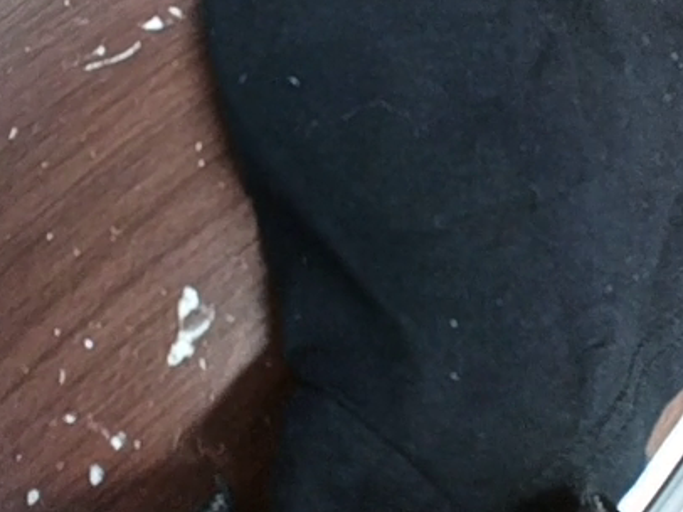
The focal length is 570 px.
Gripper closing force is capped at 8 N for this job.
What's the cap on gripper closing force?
The closing force is capped at 8 N.
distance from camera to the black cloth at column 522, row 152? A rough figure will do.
around 0.11m
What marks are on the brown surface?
White specks and splotches over wood grain
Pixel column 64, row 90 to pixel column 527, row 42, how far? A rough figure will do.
around 0.10m
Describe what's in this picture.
A close-up of dark fabric lying on a brown wood-grain surface speckled with white spots, with a bit of a white-edged object at the lower right.
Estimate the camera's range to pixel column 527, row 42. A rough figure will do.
around 0.12m
